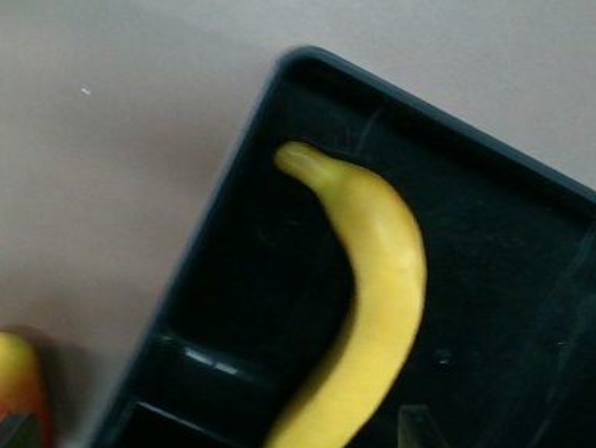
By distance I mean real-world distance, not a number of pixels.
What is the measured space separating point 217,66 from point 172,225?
0.090 m

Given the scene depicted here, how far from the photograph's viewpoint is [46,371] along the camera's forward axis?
1.179 feet

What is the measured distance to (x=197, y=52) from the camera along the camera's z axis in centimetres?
30.5

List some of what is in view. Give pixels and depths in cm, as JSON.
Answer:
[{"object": "bin", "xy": [538, 280], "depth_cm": 34.7}]

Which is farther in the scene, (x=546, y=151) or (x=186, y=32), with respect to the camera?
(x=546, y=151)

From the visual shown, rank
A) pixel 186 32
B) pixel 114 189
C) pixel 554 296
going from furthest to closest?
pixel 554 296, pixel 114 189, pixel 186 32

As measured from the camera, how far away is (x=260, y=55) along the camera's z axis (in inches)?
12.05

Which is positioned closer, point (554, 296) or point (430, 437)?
point (430, 437)

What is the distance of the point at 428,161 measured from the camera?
32.4 centimetres

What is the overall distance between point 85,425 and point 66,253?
11.2 cm

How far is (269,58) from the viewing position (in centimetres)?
30.7

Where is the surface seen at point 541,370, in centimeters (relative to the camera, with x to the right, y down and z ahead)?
(14.0, 8.4, 36.5)

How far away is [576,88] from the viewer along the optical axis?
12.42 inches

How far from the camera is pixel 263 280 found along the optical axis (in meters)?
0.343

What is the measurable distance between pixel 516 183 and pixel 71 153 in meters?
0.237

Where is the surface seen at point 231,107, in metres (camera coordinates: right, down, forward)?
(-0.035, -0.061, 0.314)

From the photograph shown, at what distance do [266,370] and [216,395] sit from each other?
0.114 feet

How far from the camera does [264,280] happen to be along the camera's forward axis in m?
0.343
